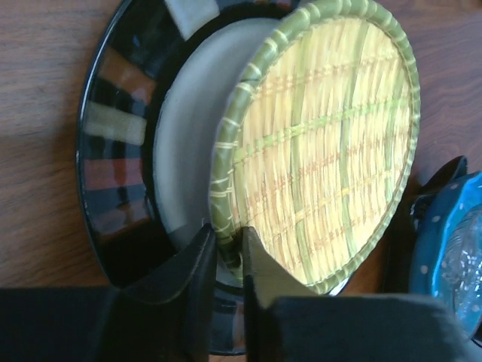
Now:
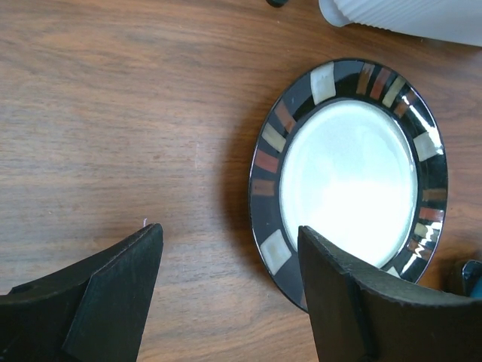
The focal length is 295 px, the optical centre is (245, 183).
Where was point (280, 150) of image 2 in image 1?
[140, 138]
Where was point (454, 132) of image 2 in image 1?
hidden
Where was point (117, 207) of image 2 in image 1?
out of view
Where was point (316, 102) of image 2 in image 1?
[187, 36]
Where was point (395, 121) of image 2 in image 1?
hidden
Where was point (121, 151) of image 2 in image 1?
out of view
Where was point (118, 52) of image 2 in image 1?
out of view
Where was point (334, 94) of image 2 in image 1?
[216, 14]
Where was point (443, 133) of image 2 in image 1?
hidden
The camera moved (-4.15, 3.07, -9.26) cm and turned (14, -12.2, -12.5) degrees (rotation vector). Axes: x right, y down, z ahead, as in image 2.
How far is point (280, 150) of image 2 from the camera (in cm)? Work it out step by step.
Match in image 1: (140, 138)
Lens distortion: small
Without the rotation = (140, 138) rotated by (-14, 12.2, 12.5) degrees = (211, 197)
Shift in x = 211 - 280 = -69 px
Pixels from centre = 211 - 245 = -34 px
Depth = (focal length × move right - pixels from centre × move ahead) / shift = (295 × (-4.15) - (-34) × (-9.26)) / (-69) = (-1224.25 - 314.84) / (-69) = -1539.09 / (-69) = 22.3 cm
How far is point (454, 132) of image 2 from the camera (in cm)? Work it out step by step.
Match in image 1: hidden, so can't triangulate
Estimated depth ≈ 35.8 cm
